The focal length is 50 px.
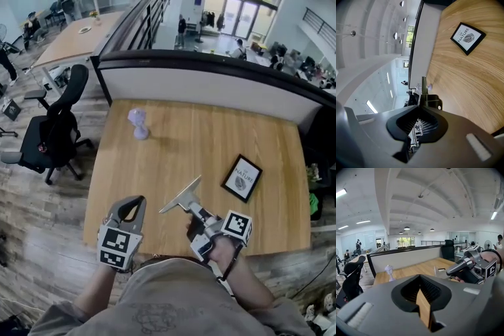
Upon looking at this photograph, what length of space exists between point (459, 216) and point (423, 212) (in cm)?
370.7

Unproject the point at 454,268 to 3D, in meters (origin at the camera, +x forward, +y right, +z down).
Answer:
(0.163, 0.135, 0.064)

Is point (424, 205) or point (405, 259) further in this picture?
point (424, 205)

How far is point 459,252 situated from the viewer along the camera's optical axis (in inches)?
54.80

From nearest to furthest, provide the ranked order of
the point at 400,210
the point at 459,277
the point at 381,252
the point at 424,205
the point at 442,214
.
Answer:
the point at 459,277 → the point at 381,252 → the point at 424,205 → the point at 400,210 → the point at 442,214

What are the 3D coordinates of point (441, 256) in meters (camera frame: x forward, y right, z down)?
(1.213, 0.563, 0.108)

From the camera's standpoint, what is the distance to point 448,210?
3.152 metres

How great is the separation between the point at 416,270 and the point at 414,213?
16.197ft

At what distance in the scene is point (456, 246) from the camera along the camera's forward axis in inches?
67.55

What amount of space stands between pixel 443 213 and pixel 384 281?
19.243 feet

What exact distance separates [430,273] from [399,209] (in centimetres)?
465.9

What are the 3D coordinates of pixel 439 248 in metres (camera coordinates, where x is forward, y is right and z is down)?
(1.112, 0.458, -0.073)

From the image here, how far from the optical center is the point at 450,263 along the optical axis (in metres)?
0.779

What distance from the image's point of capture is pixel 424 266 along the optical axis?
748 millimetres

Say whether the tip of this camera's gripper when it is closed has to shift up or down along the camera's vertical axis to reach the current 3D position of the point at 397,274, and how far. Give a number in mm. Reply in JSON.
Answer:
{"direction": "down", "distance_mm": 228}

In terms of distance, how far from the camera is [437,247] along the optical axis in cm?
106.1

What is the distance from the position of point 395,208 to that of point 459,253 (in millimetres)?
4815

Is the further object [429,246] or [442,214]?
[442,214]

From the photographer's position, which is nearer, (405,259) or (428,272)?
(428,272)

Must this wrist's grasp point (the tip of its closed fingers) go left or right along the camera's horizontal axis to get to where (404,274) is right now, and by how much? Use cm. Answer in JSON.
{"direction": "left", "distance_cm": 19.5}

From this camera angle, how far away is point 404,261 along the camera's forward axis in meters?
0.715

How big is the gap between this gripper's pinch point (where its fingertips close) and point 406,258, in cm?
65.2

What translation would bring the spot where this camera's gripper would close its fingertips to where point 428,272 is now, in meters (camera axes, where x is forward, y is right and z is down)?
(0.486, 0.097, 0.206)

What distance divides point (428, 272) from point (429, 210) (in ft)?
15.853

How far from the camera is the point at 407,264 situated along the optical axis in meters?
0.752

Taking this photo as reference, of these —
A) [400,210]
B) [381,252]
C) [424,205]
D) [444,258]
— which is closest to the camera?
[381,252]

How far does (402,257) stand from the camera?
2.279ft
